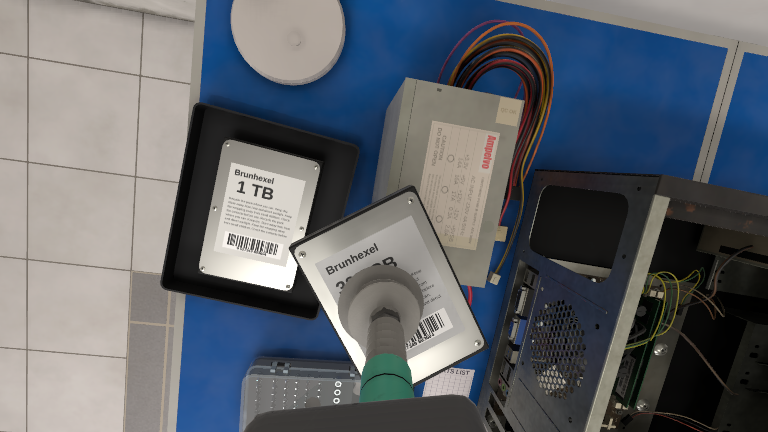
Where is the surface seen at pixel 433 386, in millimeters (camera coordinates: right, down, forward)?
(63, 216, 444)

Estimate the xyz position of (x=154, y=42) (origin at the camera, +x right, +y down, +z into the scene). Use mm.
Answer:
(-644, -487, 985)

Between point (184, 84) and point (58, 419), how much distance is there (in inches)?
45.04

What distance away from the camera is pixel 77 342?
1.097 m

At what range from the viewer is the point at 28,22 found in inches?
37.50

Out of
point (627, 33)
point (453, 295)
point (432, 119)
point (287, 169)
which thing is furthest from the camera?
point (627, 33)

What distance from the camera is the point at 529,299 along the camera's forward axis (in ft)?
1.309

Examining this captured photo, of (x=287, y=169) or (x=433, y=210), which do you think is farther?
(x=287, y=169)

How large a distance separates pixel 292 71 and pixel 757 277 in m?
0.615

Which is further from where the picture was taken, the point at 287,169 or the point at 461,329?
the point at 287,169

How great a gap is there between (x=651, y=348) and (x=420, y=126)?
15.23 inches

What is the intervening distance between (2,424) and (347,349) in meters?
1.630

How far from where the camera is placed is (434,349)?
18.9 centimetres

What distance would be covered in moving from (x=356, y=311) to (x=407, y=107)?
145 mm

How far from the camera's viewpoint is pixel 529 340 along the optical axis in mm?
362

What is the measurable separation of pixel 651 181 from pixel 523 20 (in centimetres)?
23.7

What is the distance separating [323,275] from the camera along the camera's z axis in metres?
0.176

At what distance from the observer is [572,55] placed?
15.55 inches

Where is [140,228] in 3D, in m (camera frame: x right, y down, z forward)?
(-0.736, 0.038, 1.059)

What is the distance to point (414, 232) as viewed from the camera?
0.583ft

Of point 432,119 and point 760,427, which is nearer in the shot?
point 432,119

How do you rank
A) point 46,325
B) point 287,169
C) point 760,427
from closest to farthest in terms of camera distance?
point 287,169 < point 760,427 < point 46,325

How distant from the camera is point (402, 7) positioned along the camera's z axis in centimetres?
37.2
